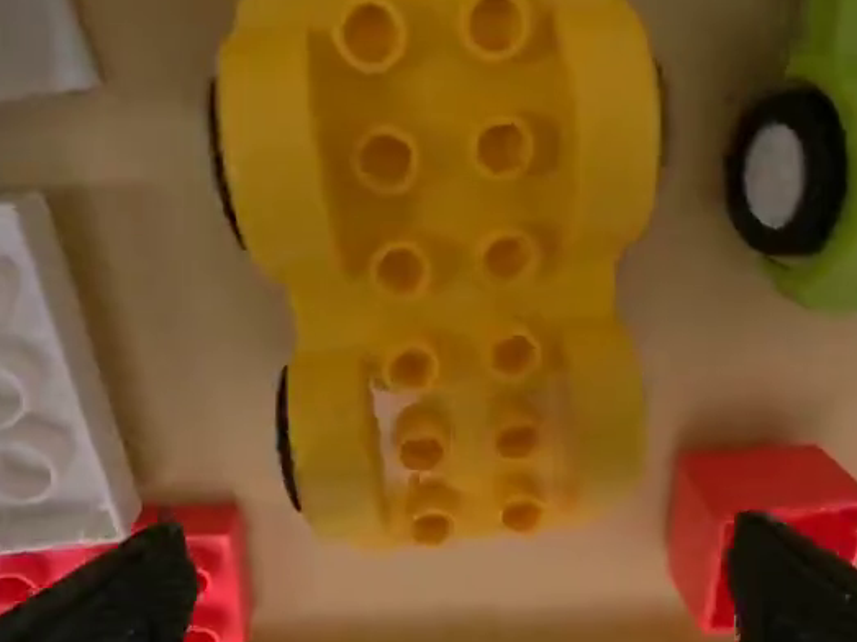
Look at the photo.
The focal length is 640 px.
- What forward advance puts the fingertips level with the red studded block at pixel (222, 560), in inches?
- About 0.9in along the axis.
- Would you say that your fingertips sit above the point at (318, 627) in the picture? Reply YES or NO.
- YES.
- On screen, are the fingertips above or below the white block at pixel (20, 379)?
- In the frame, the fingertips are below the white block at pixel (20, 379).
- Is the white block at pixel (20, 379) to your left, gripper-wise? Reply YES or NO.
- YES.
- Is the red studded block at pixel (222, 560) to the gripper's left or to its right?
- For the red studded block at pixel (222, 560), it's left.
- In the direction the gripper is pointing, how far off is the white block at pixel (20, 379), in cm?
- Close to 1.8cm.
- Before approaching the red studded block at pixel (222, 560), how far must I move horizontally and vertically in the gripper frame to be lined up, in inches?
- To line the gripper up with the red studded block at pixel (222, 560) in its own frame, it should move 1.9in left and 1.1in down.
